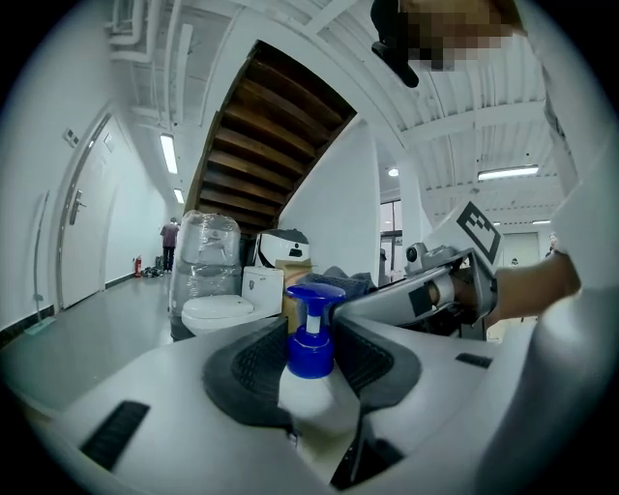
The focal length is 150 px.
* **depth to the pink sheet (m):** not visible
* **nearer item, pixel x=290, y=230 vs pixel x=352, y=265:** pixel x=352, y=265
